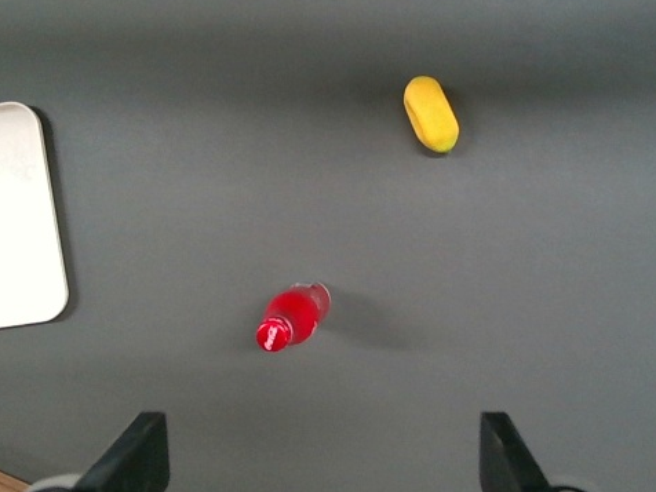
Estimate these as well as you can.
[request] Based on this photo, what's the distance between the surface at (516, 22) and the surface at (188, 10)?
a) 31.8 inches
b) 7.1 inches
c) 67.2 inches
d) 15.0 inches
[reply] d) 15.0 inches
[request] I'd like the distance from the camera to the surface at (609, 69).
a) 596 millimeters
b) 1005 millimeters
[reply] a) 596 millimeters
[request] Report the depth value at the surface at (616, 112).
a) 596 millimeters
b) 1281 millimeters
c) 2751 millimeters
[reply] a) 596 millimeters
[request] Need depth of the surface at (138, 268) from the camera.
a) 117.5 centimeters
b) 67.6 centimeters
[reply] b) 67.6 centimeters
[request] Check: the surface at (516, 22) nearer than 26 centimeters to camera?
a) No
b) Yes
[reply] a) No
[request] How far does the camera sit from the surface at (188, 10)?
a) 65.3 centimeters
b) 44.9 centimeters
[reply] a) 65.3 centimeters
